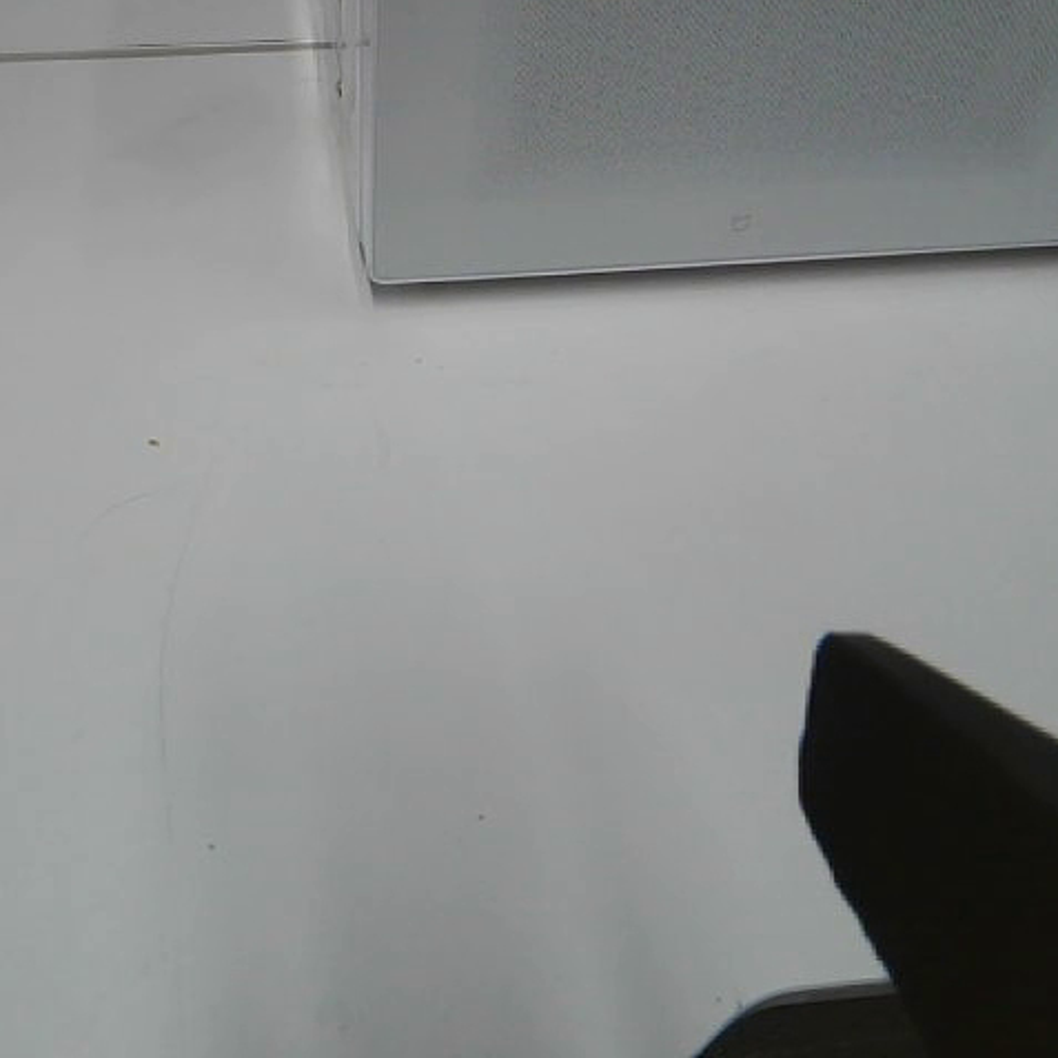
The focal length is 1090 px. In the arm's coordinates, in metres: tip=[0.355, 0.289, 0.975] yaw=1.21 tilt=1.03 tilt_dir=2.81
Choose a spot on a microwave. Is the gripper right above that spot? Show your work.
Microwave: at (529, 131)
Where the gripper would land: below the image
Offset right in the image ≈ 0.064 m
Offset up in the image ≈ 0.340 m
Image right, in the arm's axes = (cos(yaw), sin(yaw)) = (cos(1.21), sin(1.21)) = (0.353, 0.936)
Image up, in the arm's axes = (-sin(yaw), cos(yaw)) = (-0.936, 0.353)
Move = offset right × image right + offset up × image up = 0.064 × (0.353, 0.936) + 0.340 × (-0.936, 0.353) = (-0.296, 0.180) m
New position = tip + move = (0.355, 0.289) + (-0.296, 0.180) = (0.059, 0.469) m
Length of the move = √((-0.296)² + 0.180²) = 0.346 m
Lined up (within 0.02 m)? 0.346 ≥ 0.02, so no
